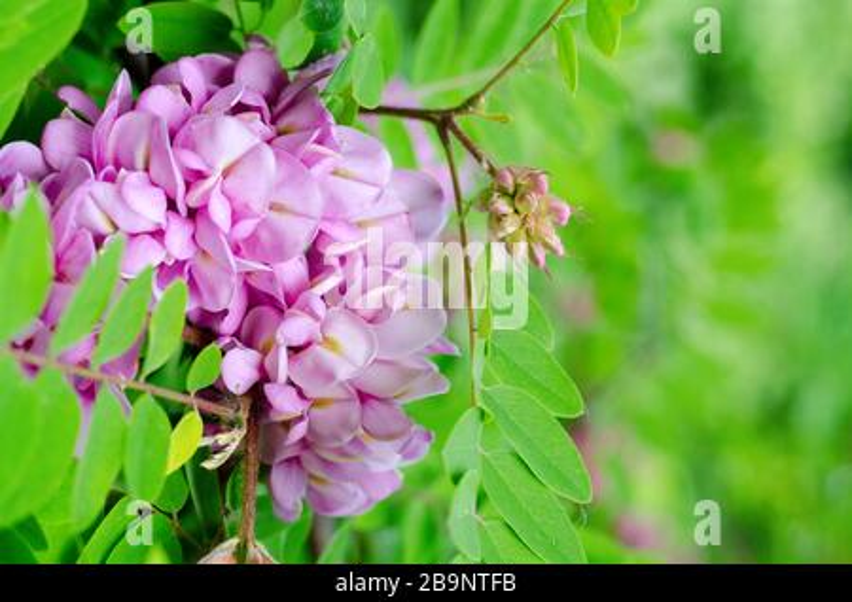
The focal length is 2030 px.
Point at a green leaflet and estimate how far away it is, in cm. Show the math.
Location: (99, 459)
Edge pixels: (82, 527), (114, 396)
Size in pixels = √((114 − 82)² + (527 − 396)²) = 135 px
Physical size ≈ 2.9 cm
Depth = focal length × physical size / size in pixels = 2030 × 2.9 / 135 = 43.6 cm
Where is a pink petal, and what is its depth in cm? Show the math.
Location: (336, 351)
Edge pixels: (296, 383), (368, 326)
Size in pixels = √((368 − 296)² + (383 − 326)²) = 92 px
Physical size ≈ 2.1 cm
Depth = focal length × physical size / size in pixels = 2030 × 2.1 / 92 = 46.3 cm
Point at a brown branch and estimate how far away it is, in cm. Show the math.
Location: (248, 481)
Edge pixels: (245, 563), (252, 398)
Size in pixels = √((252 − 245)² + (563 − 398)²) = 165 px
Physical size ≈ 3.8 cm
Depth = focal length × physical size / size in pixels = 2030 × 3.8 / 165 = 46.8 cm
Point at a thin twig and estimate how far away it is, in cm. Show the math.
Location: (464, 245)
Edge pixels: (449, 120), (476, 400)
Size in pixels = √((476 − 449)² + (400 − 120)²) = 281 px
Physical size ≈ 6.8 cm
Depth = focal length × physical size / size in pixels = 2030 × 6.8 / 281 = 49.1 cm
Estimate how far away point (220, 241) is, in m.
0.446
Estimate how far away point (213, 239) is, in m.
0.447
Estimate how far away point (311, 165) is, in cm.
45.8
